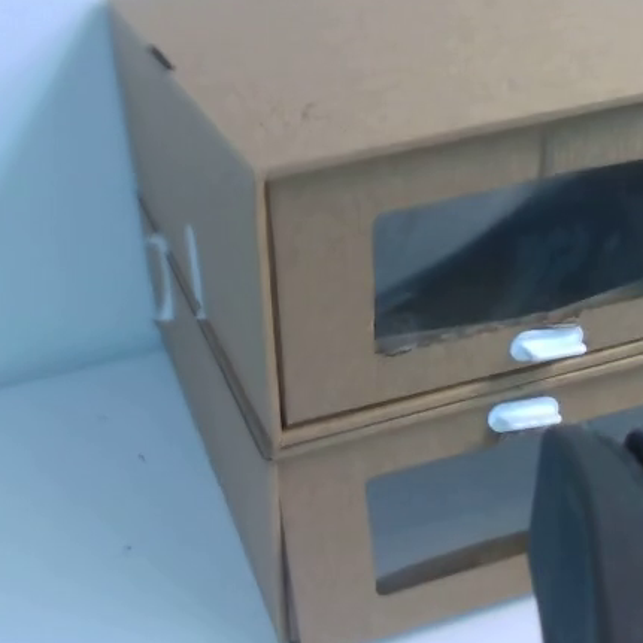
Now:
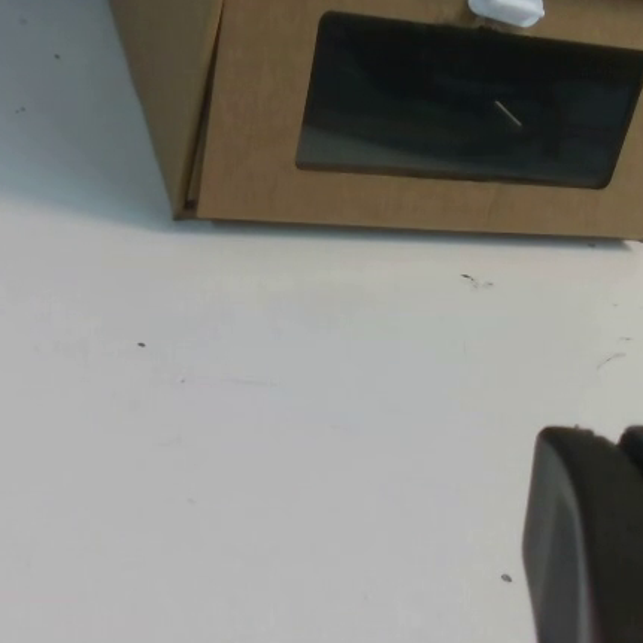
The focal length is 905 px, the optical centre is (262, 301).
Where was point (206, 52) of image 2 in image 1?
[275, 540]
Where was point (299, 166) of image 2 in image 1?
[381, 592]
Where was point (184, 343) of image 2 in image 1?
out of view
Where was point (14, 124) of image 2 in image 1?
[122, 572]
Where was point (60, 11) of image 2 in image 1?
[130, 389]
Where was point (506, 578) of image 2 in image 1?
out of view
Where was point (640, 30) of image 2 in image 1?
out of view
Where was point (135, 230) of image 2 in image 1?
out of view
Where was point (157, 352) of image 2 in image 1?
out of view
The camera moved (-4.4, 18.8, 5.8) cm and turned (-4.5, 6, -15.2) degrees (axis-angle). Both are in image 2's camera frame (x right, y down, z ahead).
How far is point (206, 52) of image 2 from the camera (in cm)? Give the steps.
In image 1: (275, 540)
Lens distortion: small
With the camera's turn undone = (275, 540) rotated by (4.5, -6, 15.2) degrees = (128, 450)
Disparity in y = 450 - 52 = 398 px
Pixels from centre = 450 - 301 = 149 px
Depth = (focal length × move down - pixels from centre × move ahead) / disparity = (905 × 18.8 - 149 × 5.8) / 398 = (17014 - 864.2) / 398 = 16149.8 / 398 = 40.6 cm
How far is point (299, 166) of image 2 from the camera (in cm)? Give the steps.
In image 1: (381, 592)
Lens distortion: small
With the camera's turn undone = (381, 592) rotated by (4.5, -6, 15.2) degrees = (216, 523)
Disparity in y = 523 - 166 = 357 px
Pixels from centre = 523 - 301 = 222 px
Depth = (focal length × move down - pixels from centre × move ahead) / disparity = (905 × 18.8 - 222 × 5.8) / 357 = (17014 - 1287.6) / 357 = 15726.4 / 357 = 44.1 cm
